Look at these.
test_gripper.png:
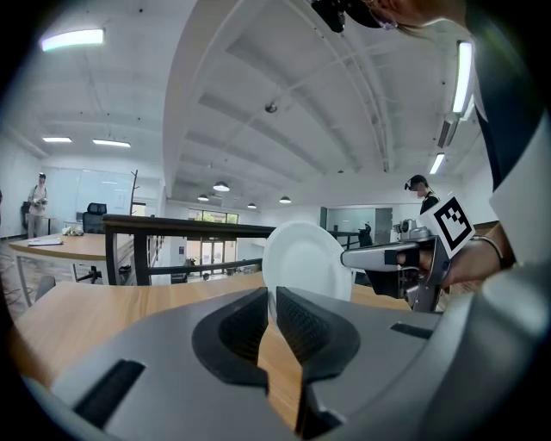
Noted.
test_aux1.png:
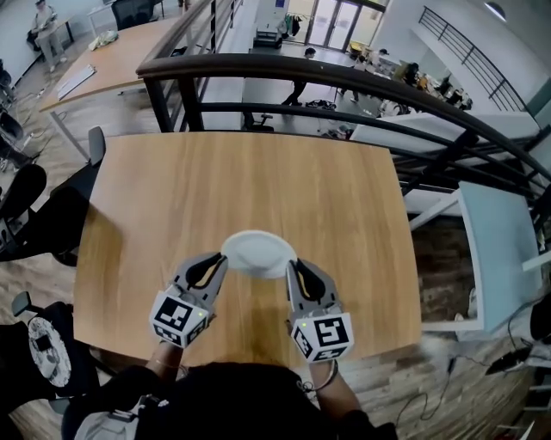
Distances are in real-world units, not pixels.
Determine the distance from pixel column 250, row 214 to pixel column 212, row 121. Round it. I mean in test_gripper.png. 19 feet.
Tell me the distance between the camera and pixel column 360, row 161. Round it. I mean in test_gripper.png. 14 feet.
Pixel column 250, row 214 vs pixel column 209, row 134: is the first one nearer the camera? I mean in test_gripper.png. Nope.
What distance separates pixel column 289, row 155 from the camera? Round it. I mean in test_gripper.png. 15 feet.
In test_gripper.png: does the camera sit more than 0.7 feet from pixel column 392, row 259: Nope.
